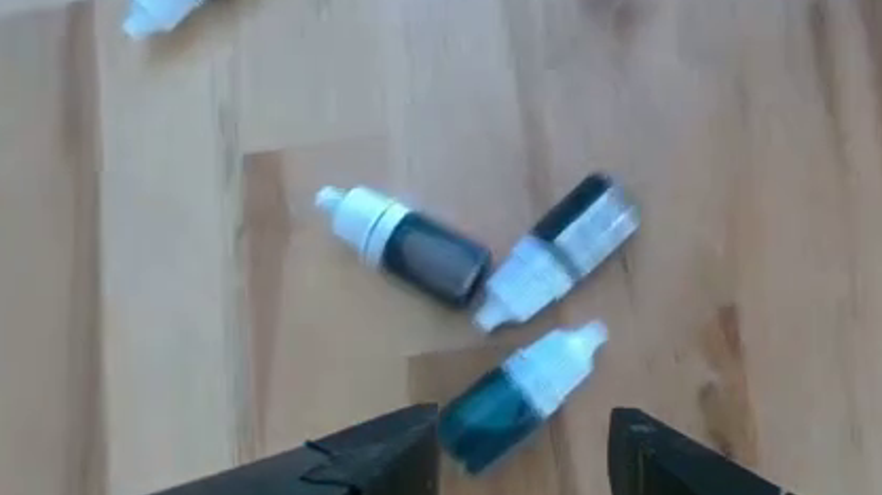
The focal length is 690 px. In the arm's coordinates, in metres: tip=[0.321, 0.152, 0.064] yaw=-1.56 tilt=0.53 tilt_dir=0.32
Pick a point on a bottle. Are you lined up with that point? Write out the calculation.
Bottle: pixel (589, 223)
Where the gripper would land: (557, 426)
Gap right in the picture ≈ 0.010 m
Gap up in the picture ≈ 0.049 m
Picture right, in the arm's axes = (cos(yaw), sin(yaw)) = (cos(-1.56), sin(-1.56)) = (0.011, -1.000)
Picture up, in the arm's axes = (-sin(yaw), cos(yaw)) = (1.000, 0.011)
Move = gap right × picture right + gap up × picture up = 0.010 × (0.011, -1.000) + 0.049 × (1.000, 0.011) = (0.049, -0.009) m
Target = tip + move = (0.321, 0.152) + (0.049, -0.009) = (0.370, 0.143) m
Distance to move = √(0.049² + (-0.009)²) = 0.050 m
Lined up (within 0.02 m)? 0.050 ≥ 0.02, so no
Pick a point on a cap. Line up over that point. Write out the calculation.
Cap: pixel (550, 367)
Where the gripper would land: (557, 426)
Gap right in the picture ≈ -0.001 m
Gap up in the picture ≈ 0.015 m
Picture right, in the arm's axes = (cos(yaw), sin(yaw)) = (cos(-1.56), sin(-1.56)) = (0.011, -1.000)
Picture up, in the arm's axes = (-sin(yaw), cos(yaw)) = (1.000, 0.011)
Move = gap right × picture right + gap up × picture up = -0.001 × (0.011, -1.000) + 0.015 × (1.000, 0.011) = (0.015, 0.001) m
Target = tip + move = (0.321, 0.152) + (0.015, 0.001) = (0.336, 0.153) m
Distance to move = √(0.015² + 0.001²) = 0.015 m
Lined up to begin with (within 0.02 m)? 0.015 < 0.02, so yes
